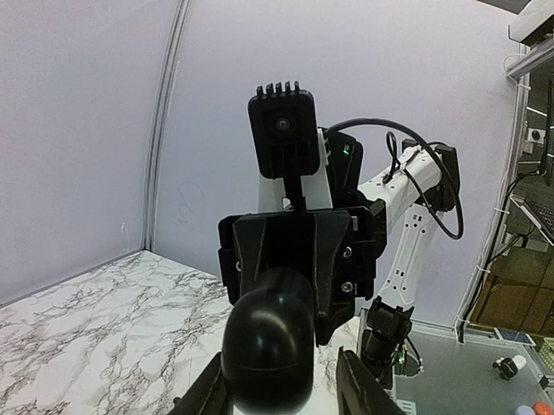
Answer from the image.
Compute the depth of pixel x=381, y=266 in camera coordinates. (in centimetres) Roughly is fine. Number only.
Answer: 74
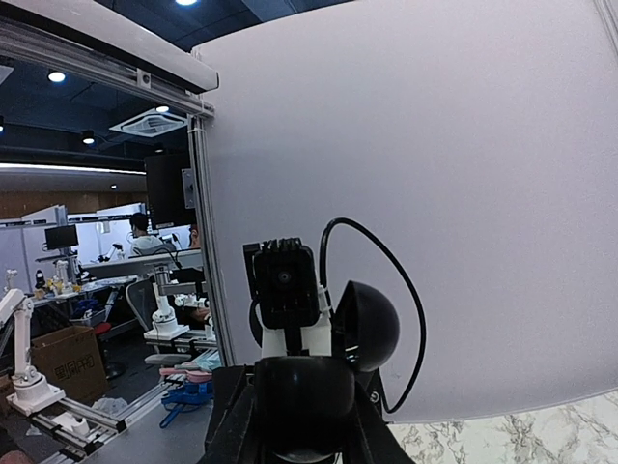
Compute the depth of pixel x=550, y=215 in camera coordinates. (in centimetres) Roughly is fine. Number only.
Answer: 54
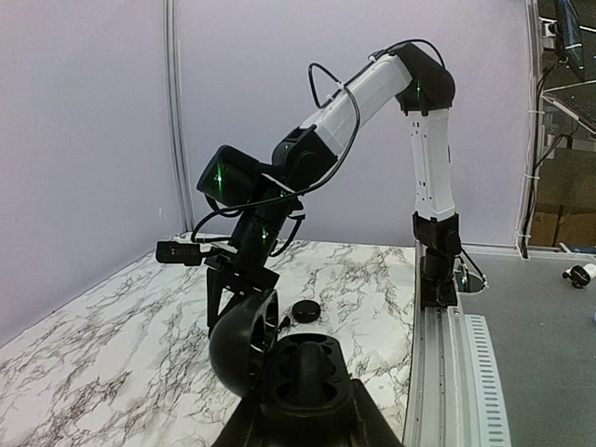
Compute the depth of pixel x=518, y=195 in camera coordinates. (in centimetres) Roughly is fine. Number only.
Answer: 67
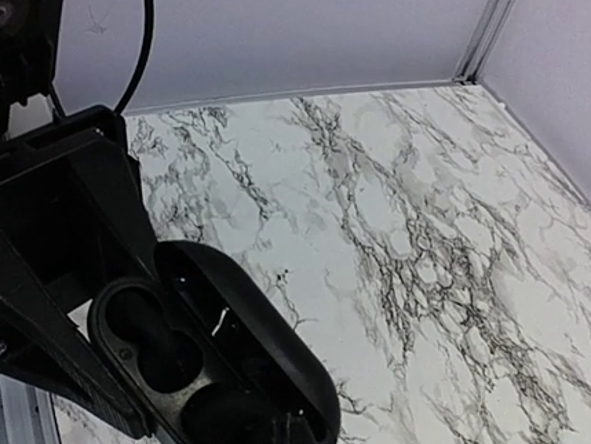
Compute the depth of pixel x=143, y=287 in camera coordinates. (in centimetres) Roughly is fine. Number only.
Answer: 12
